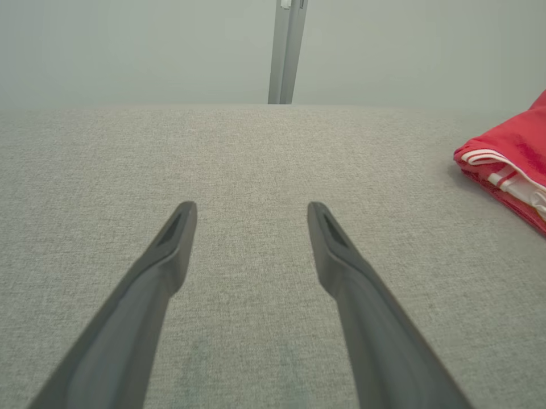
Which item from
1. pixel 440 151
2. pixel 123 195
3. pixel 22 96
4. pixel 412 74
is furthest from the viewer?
pixel 412 74

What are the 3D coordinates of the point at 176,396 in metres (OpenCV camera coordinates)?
(-0.046, 0.092, 0.128)

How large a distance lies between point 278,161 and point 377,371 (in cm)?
22.4

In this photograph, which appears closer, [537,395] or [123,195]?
[537,395]

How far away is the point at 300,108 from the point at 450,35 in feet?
1.972

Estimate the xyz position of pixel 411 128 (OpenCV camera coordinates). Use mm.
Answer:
(177, -98, 375)

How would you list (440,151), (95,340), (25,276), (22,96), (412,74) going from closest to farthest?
(95,340) < (25,276) < (440,151) < (22,96) < (412,74)

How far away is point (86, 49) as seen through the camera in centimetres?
53.0

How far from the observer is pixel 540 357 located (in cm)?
16.8

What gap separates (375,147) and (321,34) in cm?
45.2

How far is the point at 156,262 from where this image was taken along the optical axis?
7.8 centimetres

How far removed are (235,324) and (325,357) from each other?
0.165 feet

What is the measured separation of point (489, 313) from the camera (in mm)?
183

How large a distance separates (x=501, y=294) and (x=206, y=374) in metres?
0.193

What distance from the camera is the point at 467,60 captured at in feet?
2.556

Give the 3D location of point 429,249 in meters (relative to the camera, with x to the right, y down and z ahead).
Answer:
(0.112, 0.033, 0.213)

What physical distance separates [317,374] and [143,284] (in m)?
0.113

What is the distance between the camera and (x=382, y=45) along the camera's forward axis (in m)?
0.685

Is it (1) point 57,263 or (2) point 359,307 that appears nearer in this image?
(2) point 359,307

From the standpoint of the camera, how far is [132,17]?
50.9 cm

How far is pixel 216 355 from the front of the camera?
14.3 cm

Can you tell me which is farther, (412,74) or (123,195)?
(412,74)

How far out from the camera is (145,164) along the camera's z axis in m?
0.247
